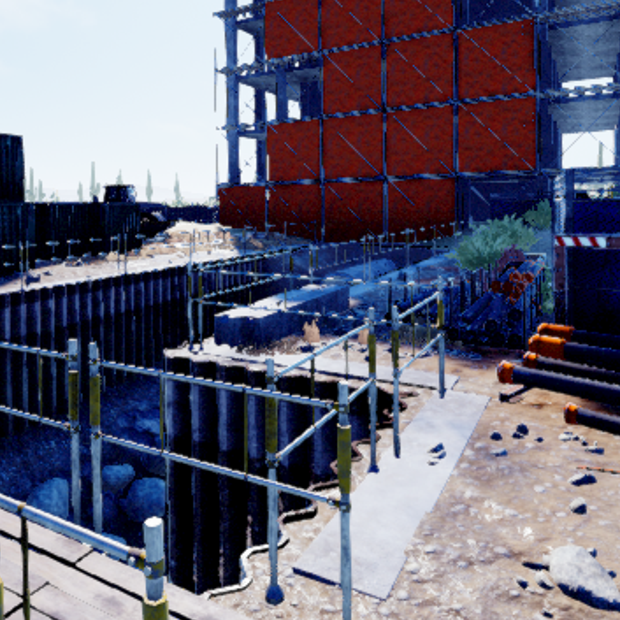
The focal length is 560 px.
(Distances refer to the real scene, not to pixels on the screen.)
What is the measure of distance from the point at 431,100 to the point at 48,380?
81.8 feet

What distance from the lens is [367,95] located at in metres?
32.5

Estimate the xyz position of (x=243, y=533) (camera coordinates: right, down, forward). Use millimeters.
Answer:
(-1054, 3191, 8881)

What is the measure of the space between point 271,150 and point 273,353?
29.2 metres

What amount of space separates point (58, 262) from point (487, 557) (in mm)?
21275

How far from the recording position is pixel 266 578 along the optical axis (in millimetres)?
3876

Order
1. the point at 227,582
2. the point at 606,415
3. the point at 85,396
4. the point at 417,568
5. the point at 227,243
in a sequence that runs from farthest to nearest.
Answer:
the point at 227,243
the point at 85,396
the point at 227,582
the point at 606,415
the point at 417,568

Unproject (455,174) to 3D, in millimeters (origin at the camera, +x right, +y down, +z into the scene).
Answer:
(7899, -7665, 31423)

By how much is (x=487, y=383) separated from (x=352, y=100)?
28574 millimetres

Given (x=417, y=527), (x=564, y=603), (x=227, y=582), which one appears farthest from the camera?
(x=227, y=582)

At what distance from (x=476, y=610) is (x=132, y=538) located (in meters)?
13.4

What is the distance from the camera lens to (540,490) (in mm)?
4980

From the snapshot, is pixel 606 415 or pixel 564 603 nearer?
pixel 564 603

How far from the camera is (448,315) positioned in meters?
10.9

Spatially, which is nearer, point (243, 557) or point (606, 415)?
point (243, 557)

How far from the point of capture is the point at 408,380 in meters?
7.82

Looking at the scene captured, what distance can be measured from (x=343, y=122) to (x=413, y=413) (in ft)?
96.9

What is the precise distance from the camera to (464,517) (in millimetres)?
4600

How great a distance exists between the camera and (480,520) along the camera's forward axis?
455cm

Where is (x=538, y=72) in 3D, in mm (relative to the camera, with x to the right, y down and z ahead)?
(11566, -12287, 28786)

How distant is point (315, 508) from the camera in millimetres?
4667

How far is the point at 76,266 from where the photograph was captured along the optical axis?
21.0 metres

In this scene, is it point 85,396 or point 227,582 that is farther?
point 85,396
